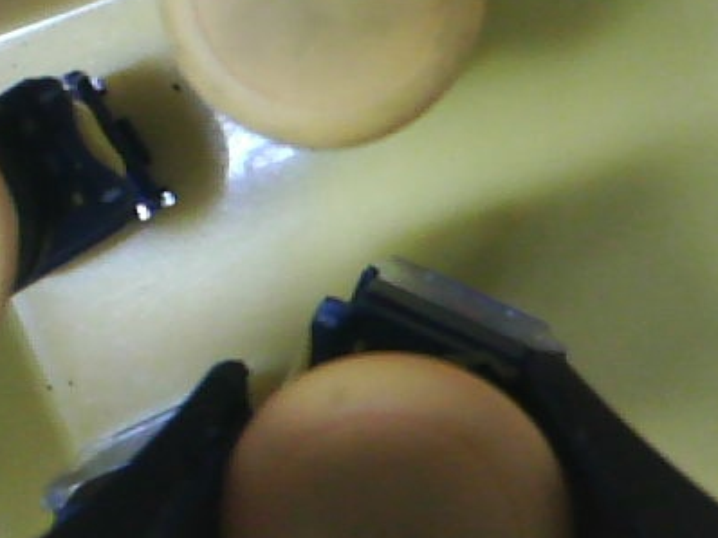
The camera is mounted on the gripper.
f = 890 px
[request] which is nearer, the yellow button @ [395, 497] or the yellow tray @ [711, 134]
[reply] yellow button
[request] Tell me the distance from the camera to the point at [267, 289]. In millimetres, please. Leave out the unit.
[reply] 188
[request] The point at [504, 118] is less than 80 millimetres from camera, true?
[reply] no
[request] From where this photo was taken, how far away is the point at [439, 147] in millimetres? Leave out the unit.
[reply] 181
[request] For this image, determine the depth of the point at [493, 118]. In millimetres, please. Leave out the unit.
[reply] 180
